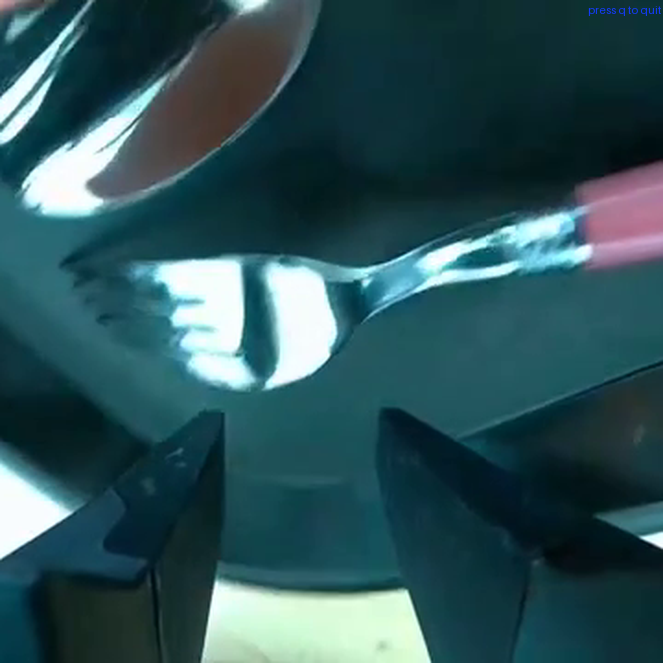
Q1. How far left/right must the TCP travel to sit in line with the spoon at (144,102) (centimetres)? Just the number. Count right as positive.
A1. -3.0

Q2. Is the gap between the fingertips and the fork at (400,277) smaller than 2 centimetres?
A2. no

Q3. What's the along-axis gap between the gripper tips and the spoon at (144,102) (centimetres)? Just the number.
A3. 1.8

